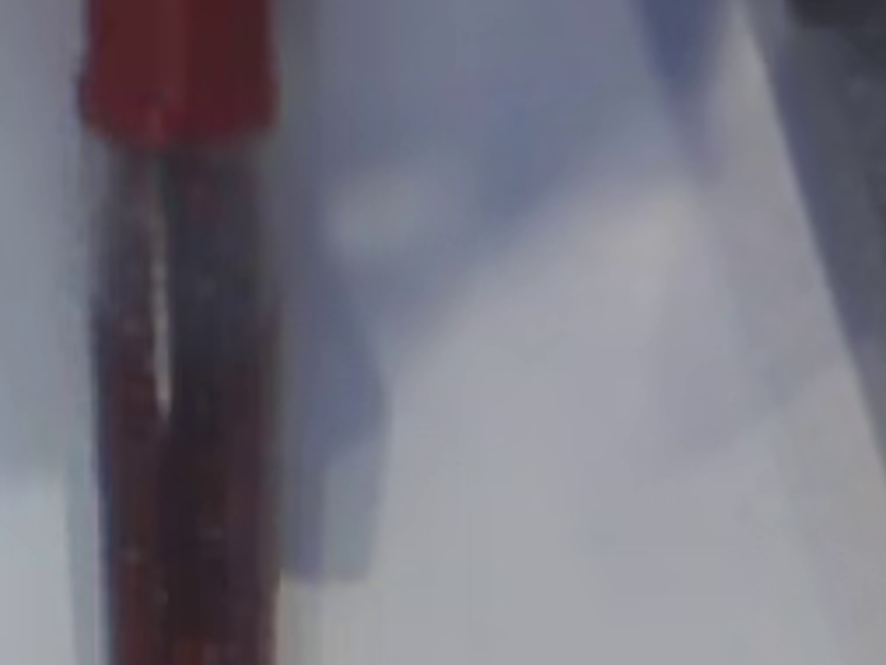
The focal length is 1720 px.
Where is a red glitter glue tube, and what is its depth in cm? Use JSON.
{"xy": [176, 89], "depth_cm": 11.4}
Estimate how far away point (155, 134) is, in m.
0.12
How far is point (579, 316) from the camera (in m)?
0.14
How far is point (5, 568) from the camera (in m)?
0.14
